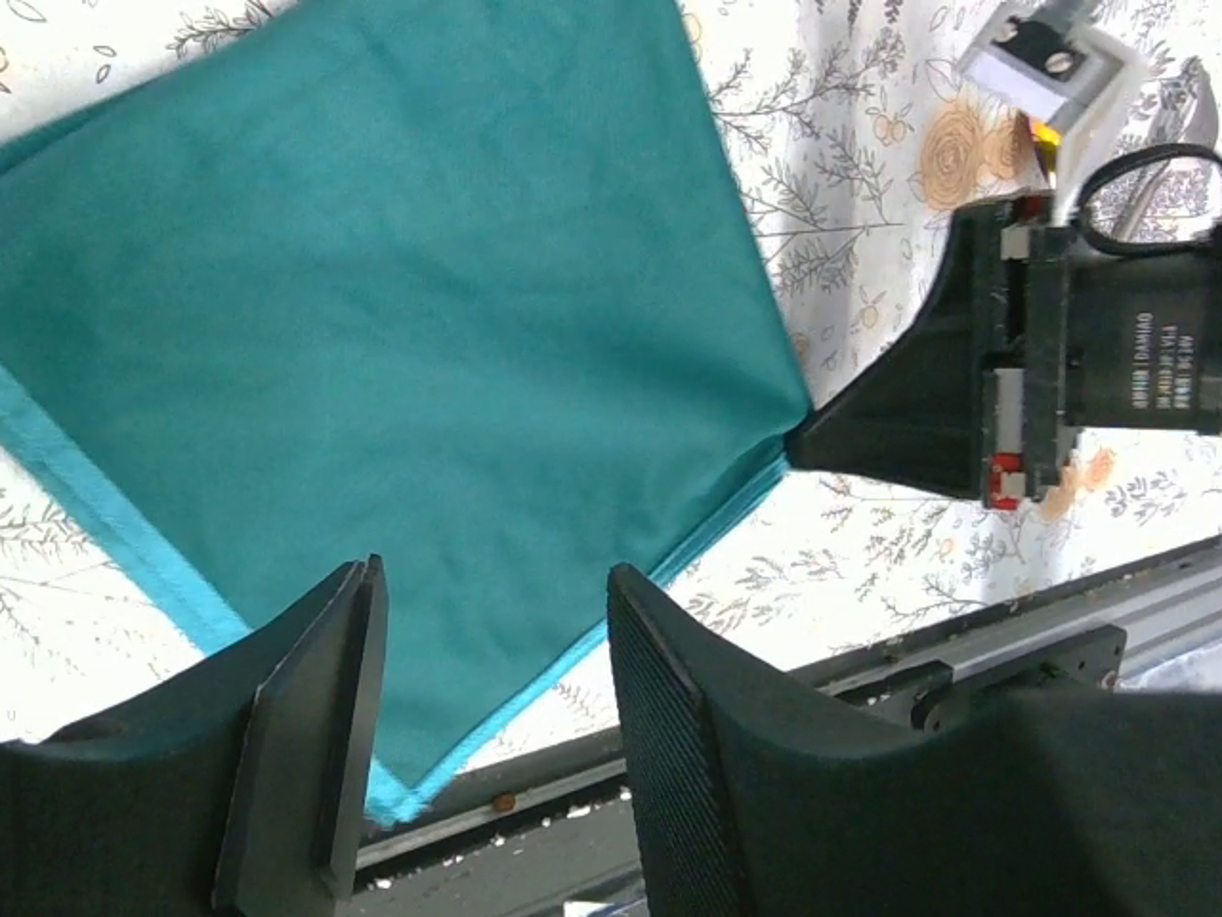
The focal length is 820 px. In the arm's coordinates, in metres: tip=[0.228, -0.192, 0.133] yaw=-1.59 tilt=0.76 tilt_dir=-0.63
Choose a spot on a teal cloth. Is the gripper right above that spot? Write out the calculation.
Teal cloth: pixel (338, 300)
Where the gripper would land: (306, 434)
Error right in the image ~ 0.012 m
Error up in the image ~ 0.039 m
Image right, in the arm's axes = (cos(yaw), sin(yaw)) = (cos(-1.59), sin(-1.59)) = (-0.019, -1.000)
Image up, in the arm's axes = (-sin(yaw), cos(yaw)) = (1.000, -0.019)
Move = error right * image right + error up * image up = 0.012 * (-0.019, -1.000) + 0.039 * (1.000, -0.019) = (0.039, -0.013) m
New position = tip + move = (0.228, -0.192) + (0.039, -0.013) = (0.267, -0.205) m
Distance to move = sqrt(0.039**2 + (-0.013)**2) = 0.041 m
Lined up (within 0.02 m)? 0.041 >= 0.02, so no
